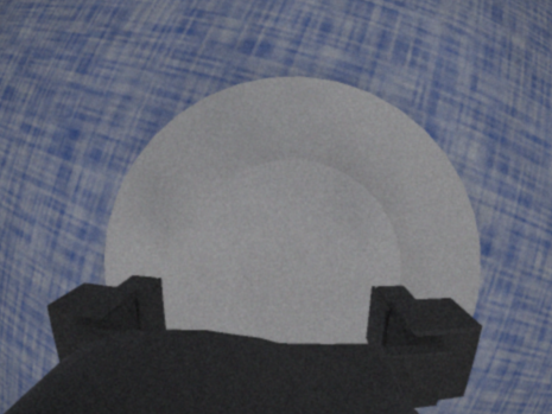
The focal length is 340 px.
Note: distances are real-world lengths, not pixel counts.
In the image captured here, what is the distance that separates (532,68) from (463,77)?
0.217 ft

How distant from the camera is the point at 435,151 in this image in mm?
173

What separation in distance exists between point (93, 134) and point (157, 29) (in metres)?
0.08

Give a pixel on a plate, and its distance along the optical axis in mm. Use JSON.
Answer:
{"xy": [292, 214], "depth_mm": 185}

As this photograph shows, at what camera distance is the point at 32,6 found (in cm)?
21.9

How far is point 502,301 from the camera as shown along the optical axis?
177 mm

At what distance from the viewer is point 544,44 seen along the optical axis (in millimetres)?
187

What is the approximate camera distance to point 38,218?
0.657ft

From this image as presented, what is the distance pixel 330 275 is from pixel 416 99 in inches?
4.61

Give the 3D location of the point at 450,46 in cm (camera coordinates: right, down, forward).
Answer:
(11.5, -10.7, 19.1)

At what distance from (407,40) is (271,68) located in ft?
0.30

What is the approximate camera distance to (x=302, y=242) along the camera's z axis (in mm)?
184

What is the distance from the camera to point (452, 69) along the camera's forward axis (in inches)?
7.48

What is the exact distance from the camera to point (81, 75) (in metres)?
0.21

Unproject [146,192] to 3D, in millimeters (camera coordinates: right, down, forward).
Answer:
(-72, -8, 183)
